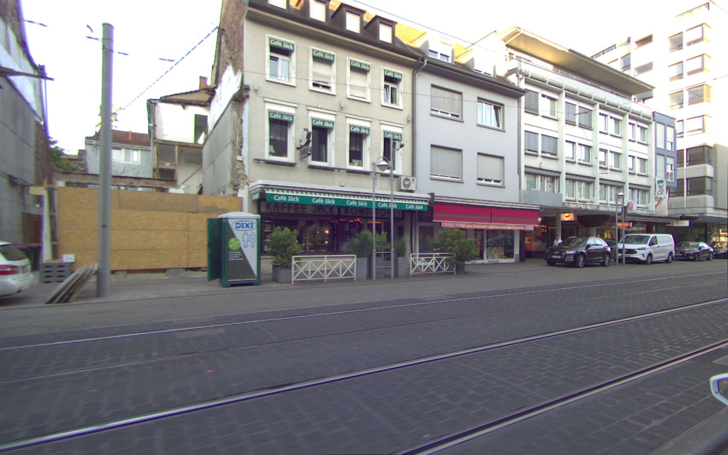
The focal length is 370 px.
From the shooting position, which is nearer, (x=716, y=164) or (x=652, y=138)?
(x=652, y=138)

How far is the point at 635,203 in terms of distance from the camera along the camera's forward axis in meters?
31.9

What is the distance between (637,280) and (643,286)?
143 centimetres

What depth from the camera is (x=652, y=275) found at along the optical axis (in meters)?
13.1

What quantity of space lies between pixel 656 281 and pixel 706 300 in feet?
11.5

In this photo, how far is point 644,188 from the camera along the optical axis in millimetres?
33969

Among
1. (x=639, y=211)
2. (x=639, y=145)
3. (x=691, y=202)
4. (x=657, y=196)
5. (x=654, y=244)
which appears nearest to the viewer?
(x=654, y=244)

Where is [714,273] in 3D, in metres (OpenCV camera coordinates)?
(13.04, 1.56, 14.00)

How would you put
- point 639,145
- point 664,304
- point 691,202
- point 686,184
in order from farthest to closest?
point 686,184 → point 691,202 → point 639,145 → point 664,304

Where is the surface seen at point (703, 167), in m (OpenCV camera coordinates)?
(36.59, -6.58, 40.50)

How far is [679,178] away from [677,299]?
146 ft

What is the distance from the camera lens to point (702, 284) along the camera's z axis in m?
10.8

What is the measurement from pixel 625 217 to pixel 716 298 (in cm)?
2589

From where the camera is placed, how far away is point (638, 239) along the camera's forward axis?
2433cm

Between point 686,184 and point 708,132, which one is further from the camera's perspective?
point 686,184

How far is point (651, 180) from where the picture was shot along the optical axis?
33902 mm

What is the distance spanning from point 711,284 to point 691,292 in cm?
222

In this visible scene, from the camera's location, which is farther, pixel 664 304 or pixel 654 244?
pixel 654 244

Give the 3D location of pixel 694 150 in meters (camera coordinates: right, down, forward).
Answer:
(39.46, -9.21, 44.94)

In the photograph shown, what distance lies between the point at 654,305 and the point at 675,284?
4.39 meters

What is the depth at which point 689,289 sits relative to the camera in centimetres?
987

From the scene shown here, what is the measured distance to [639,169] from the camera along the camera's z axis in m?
33.7

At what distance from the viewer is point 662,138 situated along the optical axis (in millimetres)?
35084
